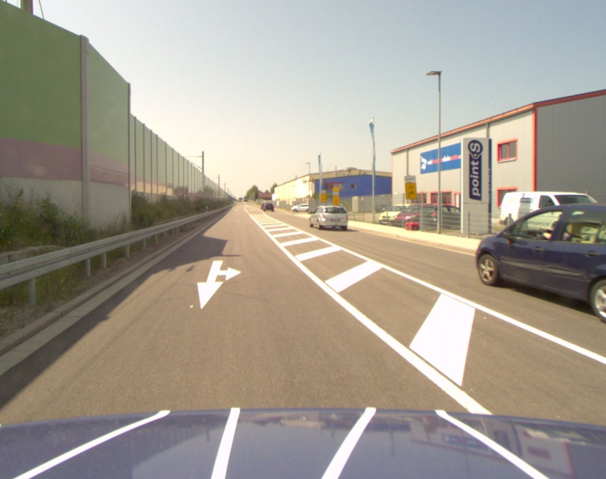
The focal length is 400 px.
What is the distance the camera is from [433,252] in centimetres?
1492

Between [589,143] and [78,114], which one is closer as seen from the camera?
[78,114]

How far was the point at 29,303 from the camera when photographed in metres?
6.04

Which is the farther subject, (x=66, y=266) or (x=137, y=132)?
(x=137, y=132)

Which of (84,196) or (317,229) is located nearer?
(84,196)

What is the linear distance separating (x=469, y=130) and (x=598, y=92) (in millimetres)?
8052

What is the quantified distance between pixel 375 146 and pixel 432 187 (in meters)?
10.9

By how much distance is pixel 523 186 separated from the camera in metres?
28.0

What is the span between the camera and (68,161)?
10.8 meters

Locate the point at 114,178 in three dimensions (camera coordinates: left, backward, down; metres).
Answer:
(7.31, -14.34, -2.34)

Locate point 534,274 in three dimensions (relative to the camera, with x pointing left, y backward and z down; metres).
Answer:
(-3.56, -7.15, 0.52)

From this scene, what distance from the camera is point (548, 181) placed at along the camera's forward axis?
26923 millimetres

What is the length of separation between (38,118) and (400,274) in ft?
33.9

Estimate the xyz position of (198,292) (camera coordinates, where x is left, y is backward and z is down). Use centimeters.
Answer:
(205, -753, 101)

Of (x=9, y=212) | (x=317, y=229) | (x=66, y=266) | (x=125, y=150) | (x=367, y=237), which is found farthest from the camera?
(x=317, y=229)

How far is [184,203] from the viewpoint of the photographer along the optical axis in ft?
109

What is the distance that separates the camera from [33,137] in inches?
382

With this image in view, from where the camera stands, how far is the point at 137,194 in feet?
75.3

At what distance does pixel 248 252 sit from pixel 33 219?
22.0 feet

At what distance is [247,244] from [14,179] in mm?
8694

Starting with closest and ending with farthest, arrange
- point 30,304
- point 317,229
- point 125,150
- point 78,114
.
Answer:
point 30,304, point 78,114, point 125,150, point 317,229

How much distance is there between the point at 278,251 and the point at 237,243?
353 cm

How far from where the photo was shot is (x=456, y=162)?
35.4m
